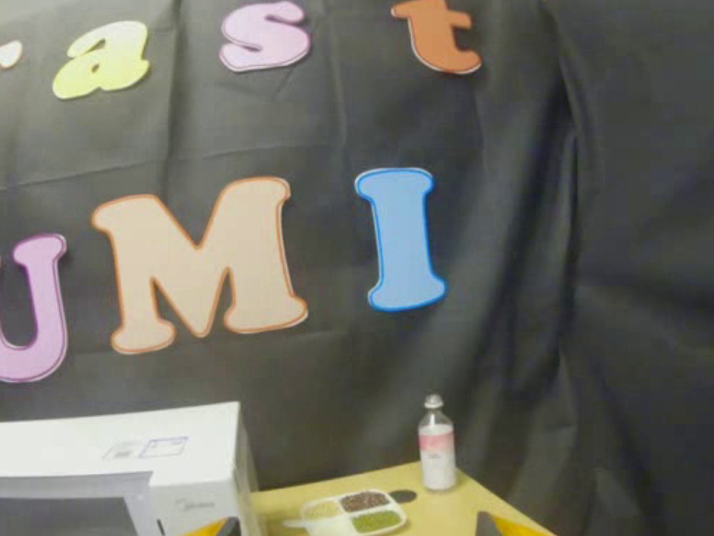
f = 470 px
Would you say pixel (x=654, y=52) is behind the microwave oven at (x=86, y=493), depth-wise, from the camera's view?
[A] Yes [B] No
[A]

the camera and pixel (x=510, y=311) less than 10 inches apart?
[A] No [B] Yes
[A]

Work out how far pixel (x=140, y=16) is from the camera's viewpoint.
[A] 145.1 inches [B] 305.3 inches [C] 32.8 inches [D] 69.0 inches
[C]

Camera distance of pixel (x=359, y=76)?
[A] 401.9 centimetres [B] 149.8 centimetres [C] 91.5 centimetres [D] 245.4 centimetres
[C]

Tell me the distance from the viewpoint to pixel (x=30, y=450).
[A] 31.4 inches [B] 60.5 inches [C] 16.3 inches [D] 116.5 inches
[C]

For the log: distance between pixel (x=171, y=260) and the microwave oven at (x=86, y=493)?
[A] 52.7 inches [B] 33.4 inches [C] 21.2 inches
[C]

